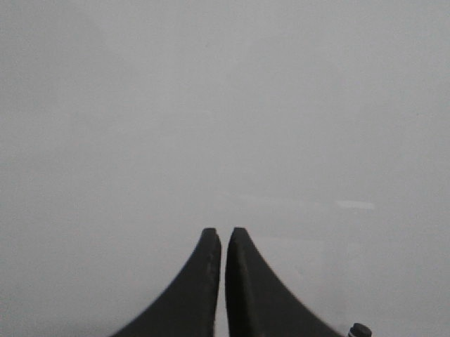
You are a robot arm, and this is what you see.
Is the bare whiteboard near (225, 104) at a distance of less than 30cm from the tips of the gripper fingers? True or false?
true
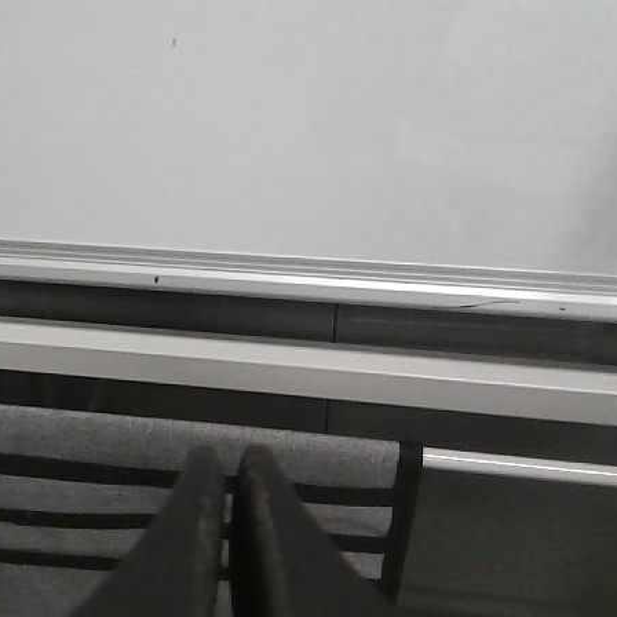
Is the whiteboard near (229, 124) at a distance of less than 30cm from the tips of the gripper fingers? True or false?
true
